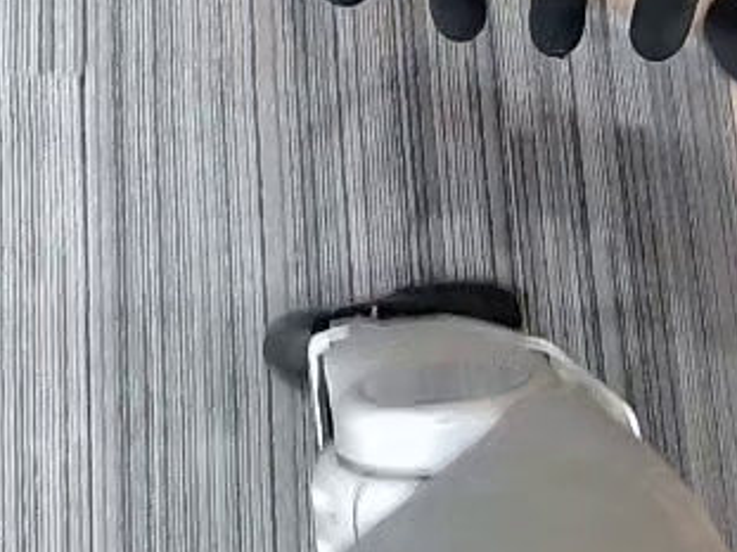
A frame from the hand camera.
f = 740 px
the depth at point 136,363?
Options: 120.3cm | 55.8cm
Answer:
55.8cm
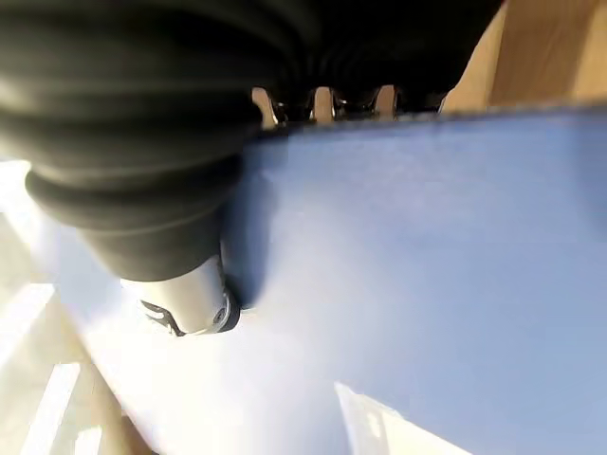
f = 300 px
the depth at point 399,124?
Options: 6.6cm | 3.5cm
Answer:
6.6cm
